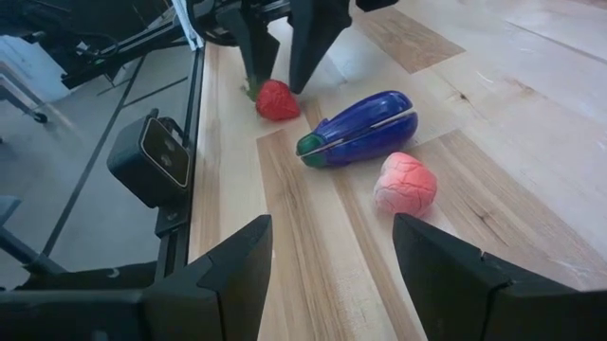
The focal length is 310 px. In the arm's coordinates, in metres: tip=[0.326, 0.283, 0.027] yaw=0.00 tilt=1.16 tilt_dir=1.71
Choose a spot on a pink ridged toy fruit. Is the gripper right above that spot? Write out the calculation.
Pink ridged toy fruit: at (405, 186)
Where the gripper would land: (359, 279)
Gap right in the picture ≈ 0.029 m
Gap up in the picture ≈ 0.030 m
Picture right, in the arm's axes = (cos(yaw), sin(yaw)) = (cos(0.00), sin(0.00)) = (1.000, 0.000)
Picture up, in the arm's axes = (-sin(yaw), cos(yaw)) = (0.000, 1.000)
Move = gap right × picture right + gap up × picture up = 0.029 × (1.000, 0.000) + 0.030 × (0.000, 1.000) = (0.029, 0.030) m
Target = tip + move = (0.326, 0.283) + (0.029, 0.030) = (0.355, 0.313) m
Length of the move = √(0.029² + 0.030²) = 0.042 m
Lined up (within 0.02 m)? 0.042 ≥ 0.02, so no
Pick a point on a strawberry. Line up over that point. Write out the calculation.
Strawberry: at (277, 107)
Where the gripper would land: (359, 279)
Gap right in the picture ≈ -0.045 m
Gap up in the picture ≈ 0.143 m
Picture right, in the arm's axes = (cos(yaw), sin(yaw)) = (cos(0.00), sin(0.00)) = (1.000, 0.000)
Picture up, in the arm's axes = (-sin(yaw), cos(yaw)) = (0.000, 1.000)
Move = gap right × picture right + gap up × picture up = -0.045 × (1.000, 0.000) + 0.143 × (0.000, 1.000) = (-0.045, 0.143) m
Target = tip + move = (0.326, 0.283) + (-0.045, 0.143) = (0.281, 0.426) m
Length of the move = √((-0.045)² + 0.143²) = 0.150 m
Already lined up (within 0.02 m)? 0.150 ≥ 0.02, so no
